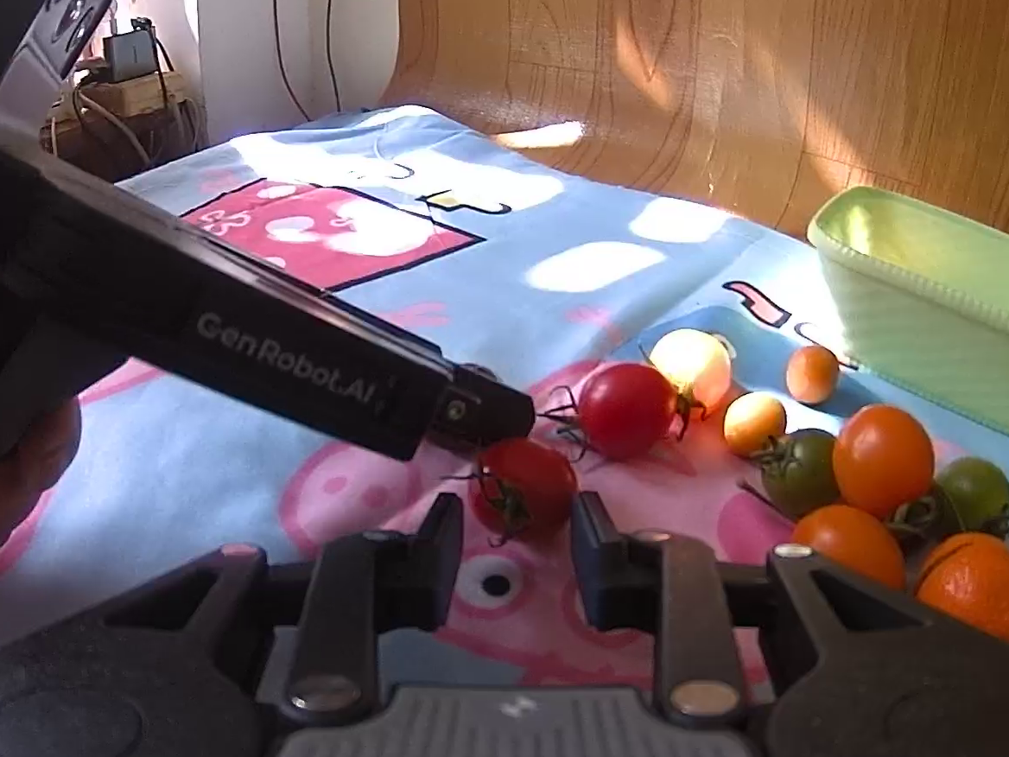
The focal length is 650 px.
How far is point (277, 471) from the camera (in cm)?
19.3
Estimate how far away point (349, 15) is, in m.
0.623
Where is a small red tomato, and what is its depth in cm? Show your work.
Position in the image: (526, 481)
Opposite edges: (507, 536), (538, 442)
Apparent span = sqrt((538 - 507)**2 + (536 - 442)**2) = 99 px
Actual span ~ 2.2 cm
Distance = focal length * actual span / apparent span = 650 * 2.2 / 99 = 14.4 cm
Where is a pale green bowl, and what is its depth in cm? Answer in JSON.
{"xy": [962, 314], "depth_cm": 20.3}
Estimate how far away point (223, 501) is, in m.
0.180
